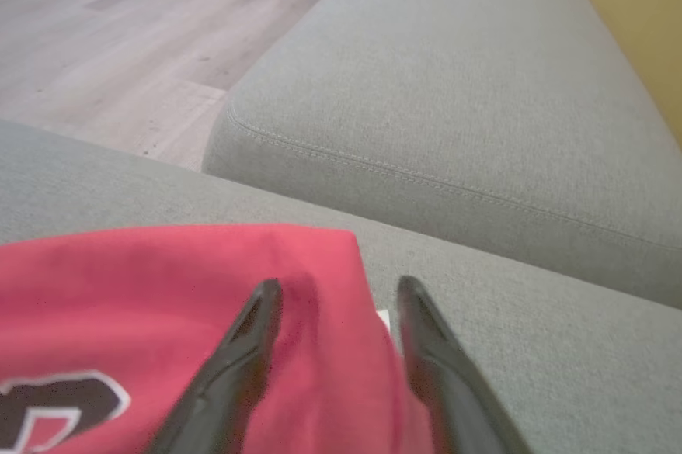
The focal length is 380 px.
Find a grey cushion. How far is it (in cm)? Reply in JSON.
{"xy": [444, 113], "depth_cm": 39.6}
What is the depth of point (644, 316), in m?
0.251
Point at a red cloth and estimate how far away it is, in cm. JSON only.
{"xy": [78, 350], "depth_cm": 12.9}
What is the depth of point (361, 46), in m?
0.465
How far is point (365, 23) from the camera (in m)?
0.515
